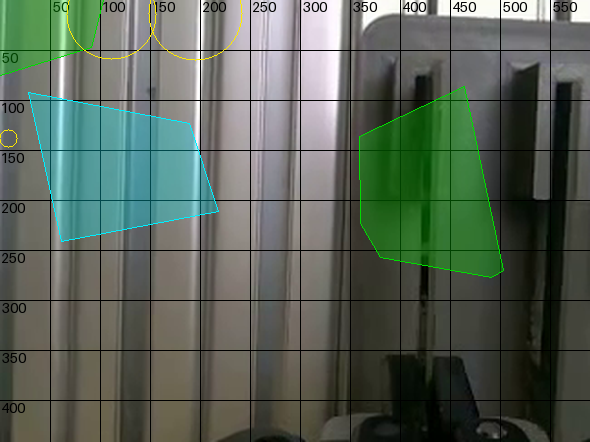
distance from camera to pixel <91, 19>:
21.2 cm
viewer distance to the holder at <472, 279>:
20.1 cm
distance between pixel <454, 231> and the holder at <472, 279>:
1.4 cm
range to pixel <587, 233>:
19.6 cm
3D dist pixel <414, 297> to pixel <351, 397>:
3.6 cm
